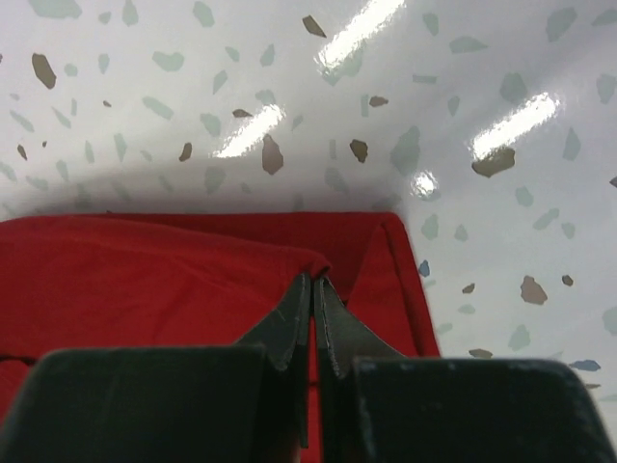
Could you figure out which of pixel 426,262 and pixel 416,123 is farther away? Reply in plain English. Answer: pixel 426,262
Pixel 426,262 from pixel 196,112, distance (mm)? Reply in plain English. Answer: approx 154 millimeters
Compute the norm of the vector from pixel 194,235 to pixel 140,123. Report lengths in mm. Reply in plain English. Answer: It comes to 73 millimeters.
